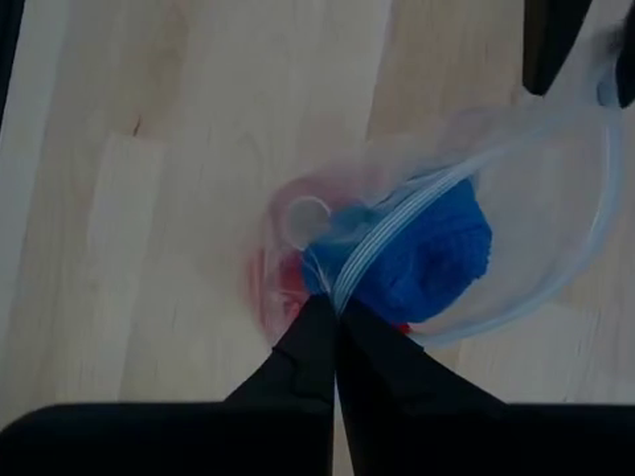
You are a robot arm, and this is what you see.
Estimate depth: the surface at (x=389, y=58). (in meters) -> The surface at (x=389, y=58) is at a depth of 0.283 meters.
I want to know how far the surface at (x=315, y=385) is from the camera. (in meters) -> From where the picture was taken, the surface at (x=315, y=385) is about 0.062 meters away.
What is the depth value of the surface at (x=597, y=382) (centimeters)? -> The distance between the lens and the surface at (x=597, y=382) is 26.5 centimeters.
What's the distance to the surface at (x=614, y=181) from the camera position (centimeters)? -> In camera coordinates, the surface at (x=614, y=181) has a depth of 27.4 centimeters.
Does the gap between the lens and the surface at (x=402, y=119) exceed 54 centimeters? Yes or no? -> No
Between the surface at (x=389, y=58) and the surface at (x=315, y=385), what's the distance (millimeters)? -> A straight line from the surface at (x=389, y=58) to the surface at (x=315, y=385) would be 265 millimeters long.
